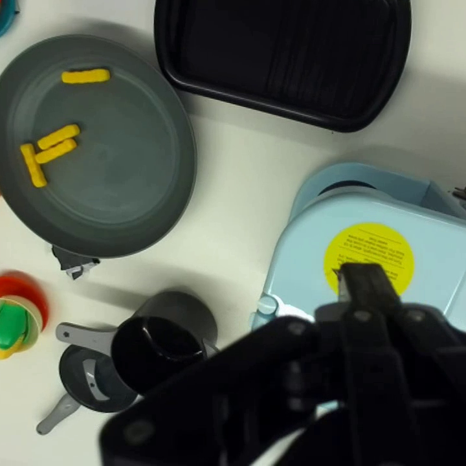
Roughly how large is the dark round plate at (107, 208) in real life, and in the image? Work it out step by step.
Real size ~ 25.0 cm
Opposite edges: (9, 65), (171, 227)
Apparent size = sqrt((171 - 9)**2 + (227 - 65)**2) = 229 px
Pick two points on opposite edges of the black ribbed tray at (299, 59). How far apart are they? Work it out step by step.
Real size ~ 25.4 cm
Opposite edges: (160, 66), (403, 66)
Apparent size = 403 - 160 = 243 px
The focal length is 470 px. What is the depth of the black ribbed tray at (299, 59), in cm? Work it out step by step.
Depth = focal length * real size / apparent size = 470 * 25.4 / 243 = 49.1 cm
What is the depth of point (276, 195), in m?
0.556
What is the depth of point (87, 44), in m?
0.515
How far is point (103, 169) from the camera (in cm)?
57.4
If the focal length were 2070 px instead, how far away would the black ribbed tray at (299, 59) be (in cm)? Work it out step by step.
Depth = focal length * real size / apparent size = 2070 * 25.4 / 243 = 216.4 cm
